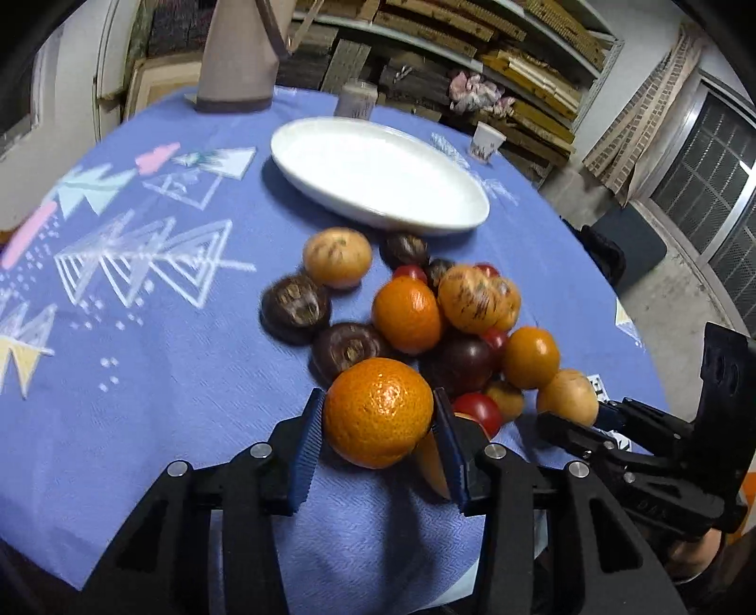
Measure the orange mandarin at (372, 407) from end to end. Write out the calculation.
Actual size: about 4.1 cm
Opposite edges: (336, 378), (417, 445)
Apparent size = sqrt((417 - 336)^2 + (445 - 378)^2) = 105 px
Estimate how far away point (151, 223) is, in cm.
17.5
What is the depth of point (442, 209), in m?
0.313
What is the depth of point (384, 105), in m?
1.167
